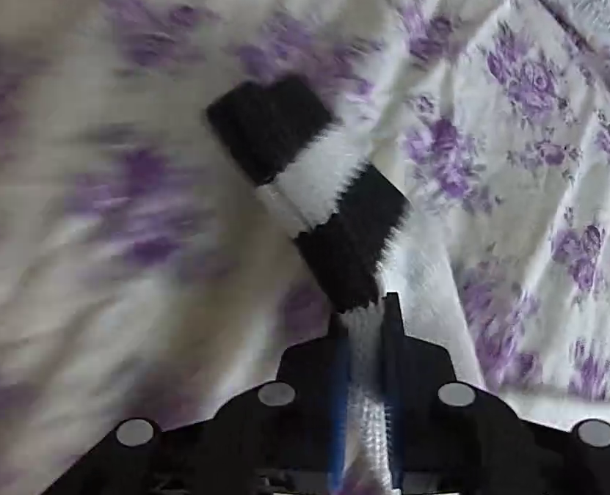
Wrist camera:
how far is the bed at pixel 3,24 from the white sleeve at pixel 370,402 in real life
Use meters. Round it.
0.20 m or so.
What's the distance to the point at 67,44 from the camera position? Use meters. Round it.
The camera is 0.15 m from the point at 67,44.
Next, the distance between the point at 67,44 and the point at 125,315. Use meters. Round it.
It comes to 0.11 m.
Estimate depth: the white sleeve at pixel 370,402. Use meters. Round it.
Maybe 0.13 m.
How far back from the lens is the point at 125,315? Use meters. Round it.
It's about 0.14 m away.
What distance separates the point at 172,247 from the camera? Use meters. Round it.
Depth: 0.15 m.
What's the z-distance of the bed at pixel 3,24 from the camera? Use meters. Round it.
That's 0.14 m.
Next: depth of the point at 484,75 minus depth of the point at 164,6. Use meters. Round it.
The gap is 0.06 m.
